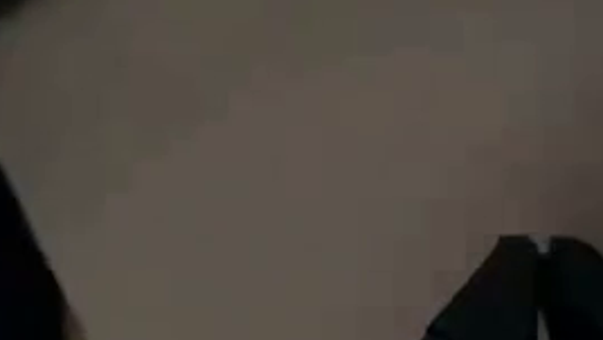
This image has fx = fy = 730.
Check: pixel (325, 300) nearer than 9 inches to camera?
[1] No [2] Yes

2

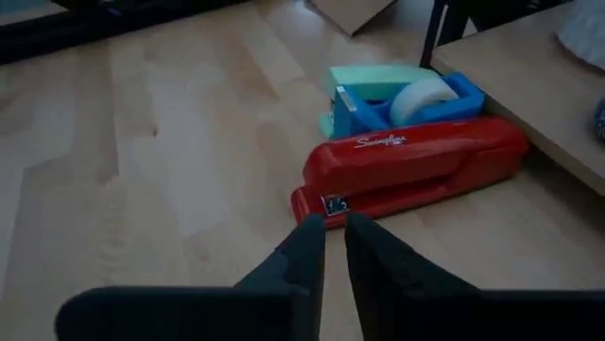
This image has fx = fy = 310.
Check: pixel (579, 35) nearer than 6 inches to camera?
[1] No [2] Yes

1

